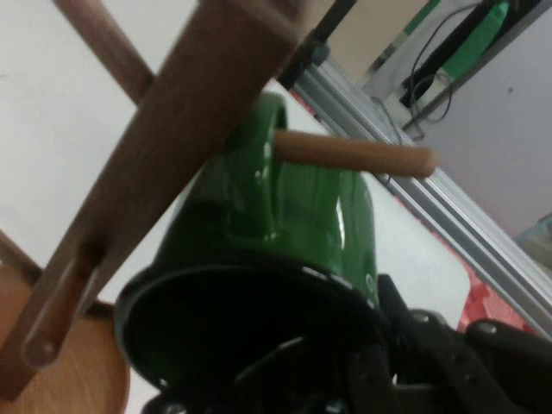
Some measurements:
Guess how far the peg is from the lens. In cm, please. Digits only.
=> 13.6
Check the length of the peg. In cm, please. Digits only.
=> 4.2
